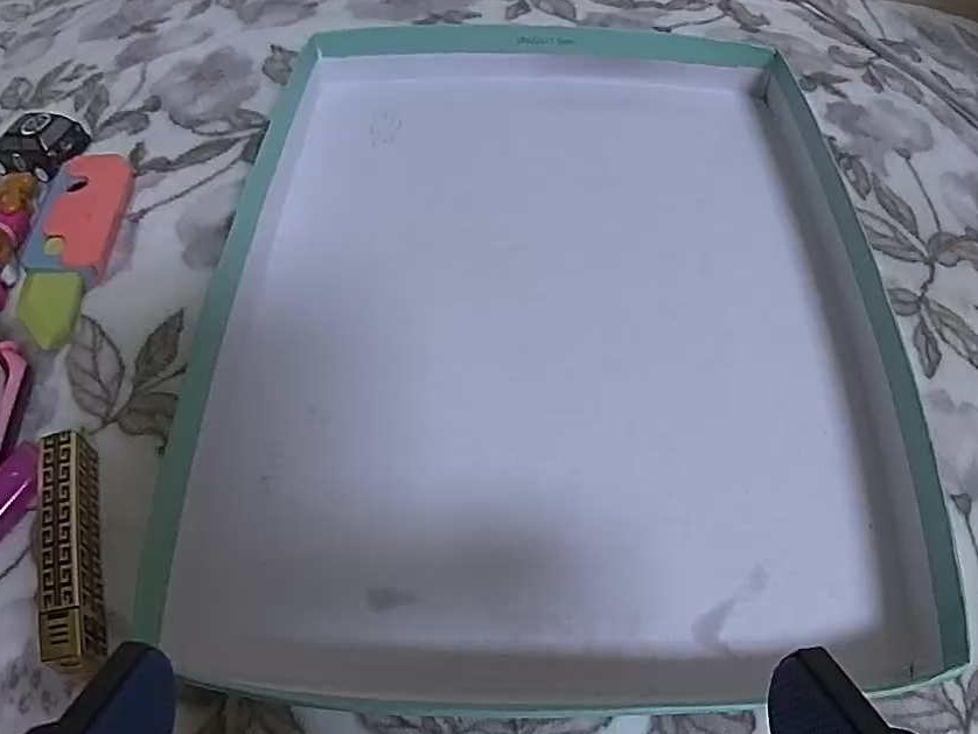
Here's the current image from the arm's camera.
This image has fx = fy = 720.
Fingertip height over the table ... 7.2 cm
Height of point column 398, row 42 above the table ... 2.4 cm
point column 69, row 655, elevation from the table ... 1.9 cm
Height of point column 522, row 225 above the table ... 0.0 cm
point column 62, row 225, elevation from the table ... 2.0 cm
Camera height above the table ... 20.3 cm
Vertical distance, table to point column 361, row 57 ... 1.8 cm
